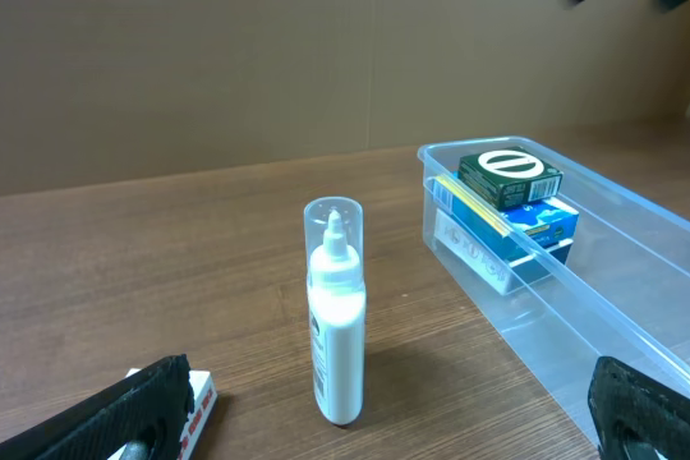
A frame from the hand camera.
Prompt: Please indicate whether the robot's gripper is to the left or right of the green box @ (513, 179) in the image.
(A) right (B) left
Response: B

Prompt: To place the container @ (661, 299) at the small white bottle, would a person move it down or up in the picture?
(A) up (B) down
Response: A

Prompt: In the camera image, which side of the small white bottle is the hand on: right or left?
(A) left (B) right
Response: B

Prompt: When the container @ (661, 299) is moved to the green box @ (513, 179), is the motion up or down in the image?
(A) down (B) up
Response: B

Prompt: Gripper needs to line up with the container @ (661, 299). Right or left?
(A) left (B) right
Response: B

